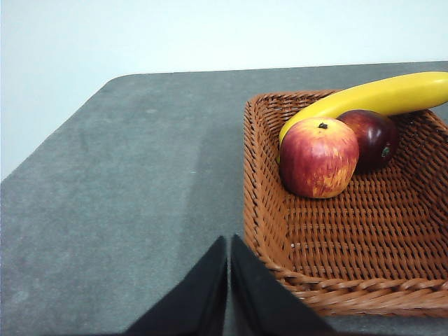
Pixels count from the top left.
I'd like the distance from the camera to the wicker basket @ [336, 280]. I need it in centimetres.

The camera is 17.0 cm from the wicker basket @ [336, 280].

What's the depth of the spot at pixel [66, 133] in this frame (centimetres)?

47.4 cm from the camera.

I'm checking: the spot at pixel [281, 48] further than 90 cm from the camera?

no

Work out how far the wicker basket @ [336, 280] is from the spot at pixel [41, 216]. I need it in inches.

Roughly 11.4 in in a straight line.

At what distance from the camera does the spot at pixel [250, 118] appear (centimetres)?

That's 34.1 cm.

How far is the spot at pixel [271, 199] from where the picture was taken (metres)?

About 0.260 m.

